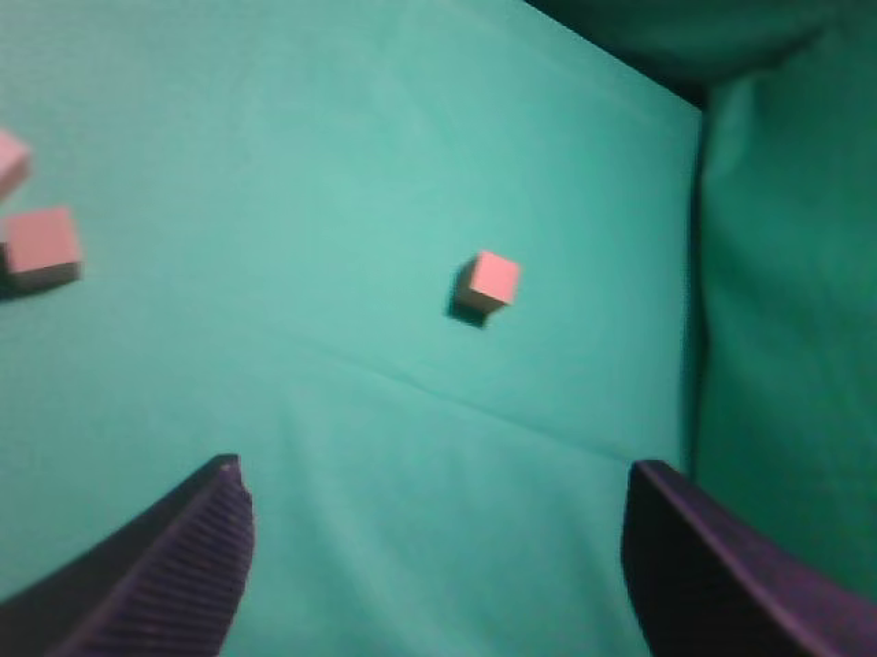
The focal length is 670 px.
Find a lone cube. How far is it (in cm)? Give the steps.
Location: (488, 281)
Endpoints: (478, 310), (499, 256)
Size in pixels = sqrt((499 - 478)^2 + (310 - 256)^2) = 58 px
Real size: about 4.0 cm
Distance from the camera = focal length * real size / size in pixels = 670 * 4.0 / 58 = 46.2 cm
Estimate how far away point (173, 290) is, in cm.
39.1
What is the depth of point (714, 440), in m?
0.494
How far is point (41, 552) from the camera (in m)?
0.329
